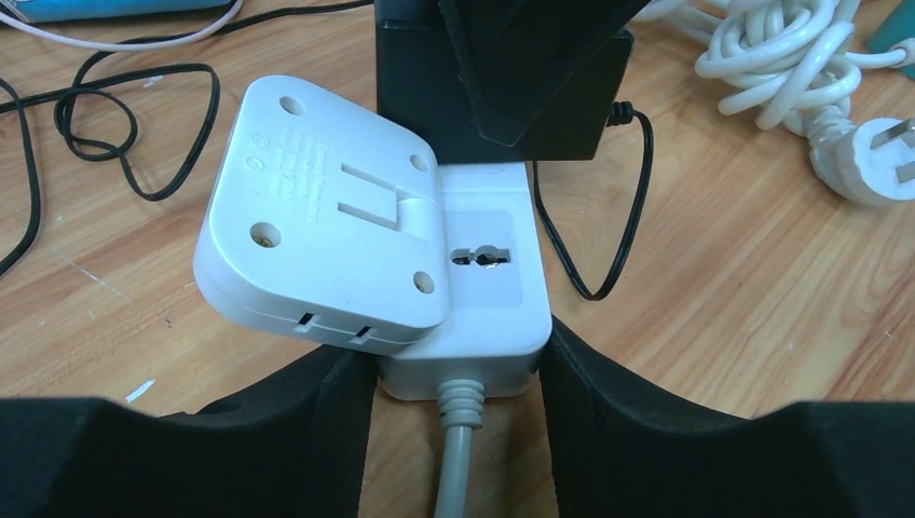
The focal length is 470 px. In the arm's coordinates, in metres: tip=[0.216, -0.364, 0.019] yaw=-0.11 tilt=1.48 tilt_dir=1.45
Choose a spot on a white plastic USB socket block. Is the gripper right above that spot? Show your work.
White plastic USB socket block: at (367, 254)
Spot straight below the gripper: (463, 321)
Gap right in the picture: about -0.023 m
Gap up in the picture: about -0.011 m (as if seen from straight overhead; perspective puts the point's pixel above the landing spot)
Picture right, in the arm's axes = (cos(yaw), sin(yaw)) = (cos(-0.11), sin(-0.11)) = (0.994, -0.110)
Picture up, in the arm's axes = (-sin(yaw), cos(yaw)) = (0.110, 0.994)
Move = gap right * picture right + gap up * picture up = -0.023 * (0.994, -0.110) + (-0.011) * (0.110, 0.994) = (-0.024, -0.008) m
Goal = tip + move = (0.216, -0.364) + (-0.024, -0.008) = (0.192, -0.372) m
Distance to move = sqrt((-0.024)^2 + (-0.008)^2) = 0.025 m
Lined up (within 0.02 m)? 0.025 >= 0.02, so no
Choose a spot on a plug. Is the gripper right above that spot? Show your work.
Plug: at (862, 161)
Spot straight below the gripper: (463, 321)
Gap right in the picture: about 0.154 m
Gap up in the picture: about 0.068 m
Picture right, in the arm's axes = (cos(yaw), sin(yaw)) = (cos(-0.11), sin(-0.11)) = (0.994, -0.110)
Picture up, in the arm's axes = (-sin(yaw), cos(yaw)) = (0.110, 0.994)
Move = gap right * picture right + gap up * picture up = 0.154 * (0.994, -0.110) + 0.068 * (0.110, 0.994) = (0.161, 0.051) m
Goal = tip + move = (0.216, -0.364) + (0.161, 0.051) = (0.377, -0.313) m
Distance to move = sqrt(0.161^2 + 0.051^2) = 0.169 m
Lined up (within 0.02 m)? 0.169 >= 0.02, so no
